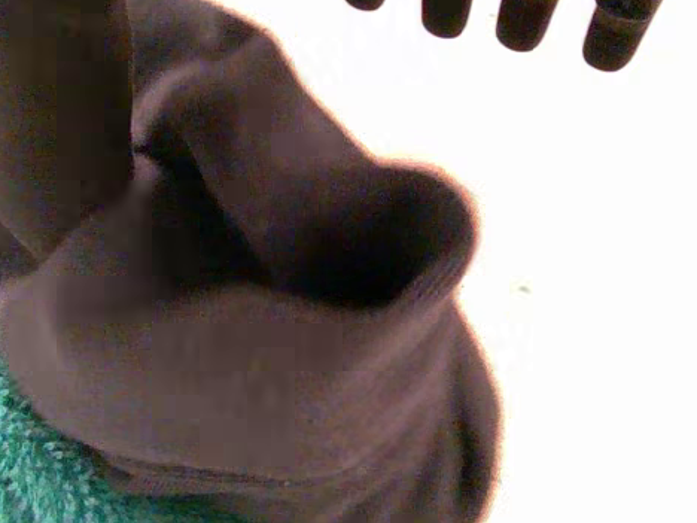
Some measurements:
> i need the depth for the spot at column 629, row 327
20.3 inches
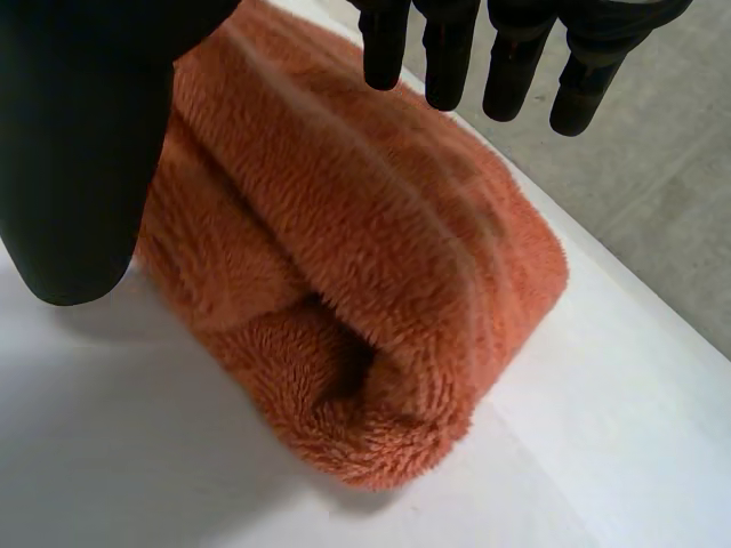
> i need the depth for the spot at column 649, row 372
12.0 inches
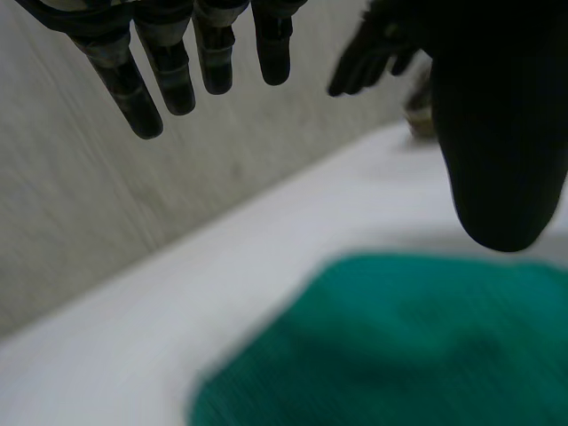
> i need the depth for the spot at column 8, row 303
20.7 inches
